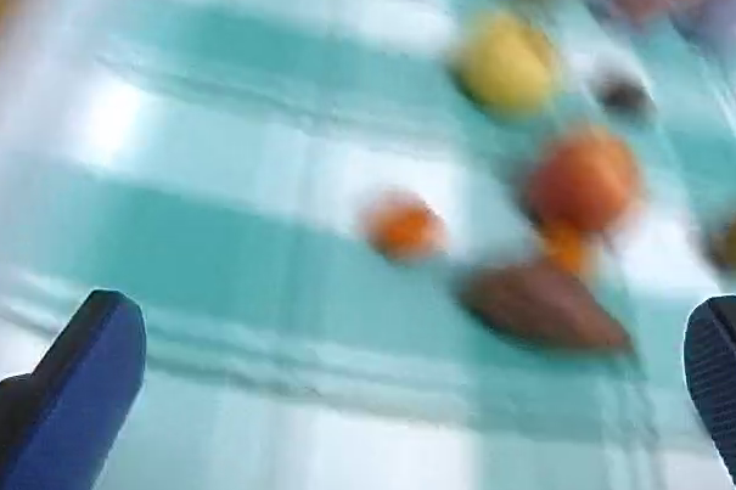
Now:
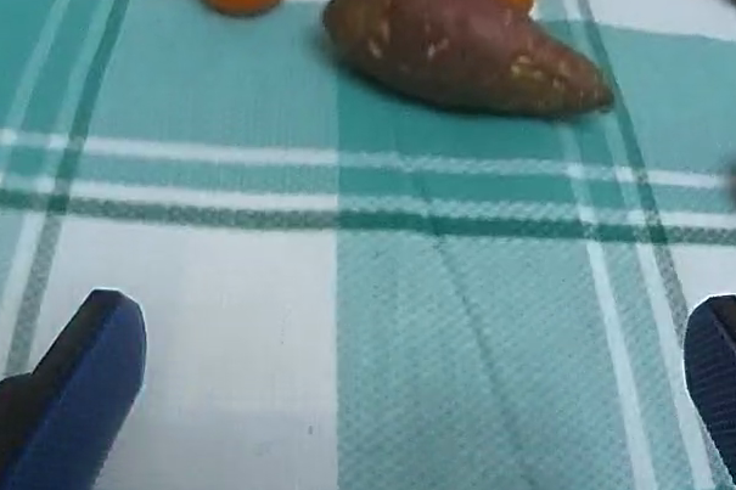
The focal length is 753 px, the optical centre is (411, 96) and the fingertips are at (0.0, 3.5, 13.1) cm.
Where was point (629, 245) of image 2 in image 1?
[636, 449]
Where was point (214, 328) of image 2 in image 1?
out of view
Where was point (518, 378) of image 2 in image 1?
out of view
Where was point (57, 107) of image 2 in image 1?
[268, 310]
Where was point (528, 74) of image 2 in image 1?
[590, 336]
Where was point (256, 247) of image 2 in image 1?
[417, 435]
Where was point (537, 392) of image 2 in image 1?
out of view
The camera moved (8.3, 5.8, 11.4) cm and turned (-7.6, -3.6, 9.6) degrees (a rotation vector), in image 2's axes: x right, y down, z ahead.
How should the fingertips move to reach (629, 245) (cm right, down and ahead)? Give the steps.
Same point in image 1: (636, 449)
Lens distortion: too large to triangulate
Depth by eye ~ 21.0 cm
Right of the camera ~ 6.4 cm
Down from the camera ~ 4.3 cm
Offset = (right, down, depth) - fingertips = (6.4, 4.3, 21.0) - (0.0, 3.5, 13.1) = (6.4, 0.8, 7.9) cm
If I closed now, would that point be between the fingertips? no
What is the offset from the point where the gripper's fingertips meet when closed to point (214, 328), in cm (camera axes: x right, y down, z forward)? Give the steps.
Same point in image 1: out of view, so can't triangulate
Depth by eye ~ 17.4 cm
Right of the camera ~ -4.8 cm
Down from the camera ~ 5.7 cm
Offset = (right, down, depth) - fingertips = (-4.8, 5.7, 17.4) - (0.0, 3.5, 13.1) = (-4.8, 2.2, 4.3) cm
If I closed now, would that point be between the fingertips? no
